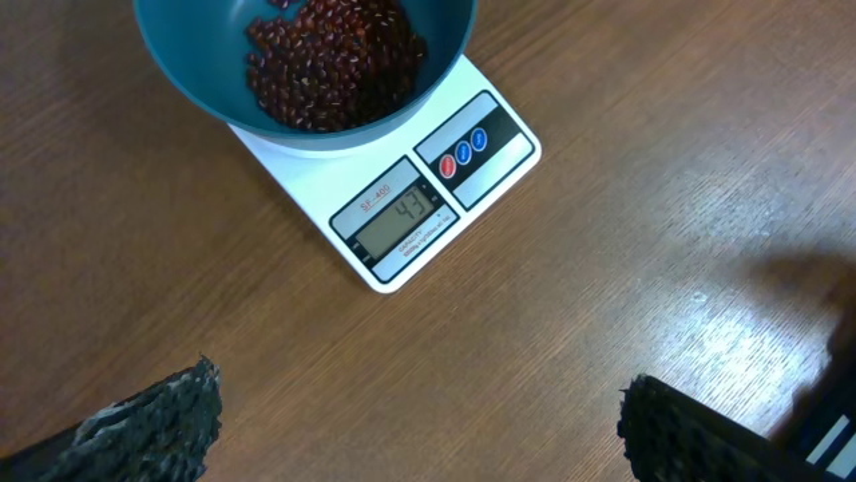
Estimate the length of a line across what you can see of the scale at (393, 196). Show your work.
True size: about 15.2 cm
Edge pixels: (307, 214), (474, 67)
Size in pixels = sqrt((474 - 307)^2 + (214 - 67)^2) = 222 px
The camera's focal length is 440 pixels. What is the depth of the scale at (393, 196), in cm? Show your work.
Distance = focal length * true size / size in pixels = 440 * 15.2 / 222 = 30.1 cm
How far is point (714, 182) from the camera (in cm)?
32.6
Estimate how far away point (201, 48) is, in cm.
24.6
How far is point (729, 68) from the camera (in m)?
0.342
